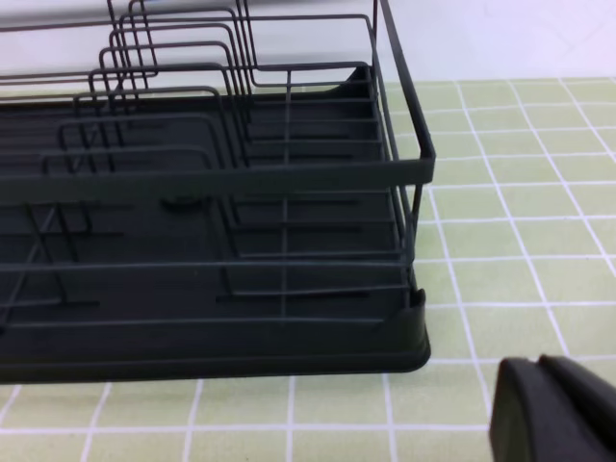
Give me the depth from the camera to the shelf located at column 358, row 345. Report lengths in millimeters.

290 millimeters

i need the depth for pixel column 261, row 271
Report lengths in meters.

0.349 meters

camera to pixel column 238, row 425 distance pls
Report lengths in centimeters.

26.6 centimeters

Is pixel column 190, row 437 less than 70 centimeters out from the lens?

yes

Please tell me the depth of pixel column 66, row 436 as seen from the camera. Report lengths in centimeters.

26.2 centimeters

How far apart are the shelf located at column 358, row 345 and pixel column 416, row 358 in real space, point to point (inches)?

1.4 inches

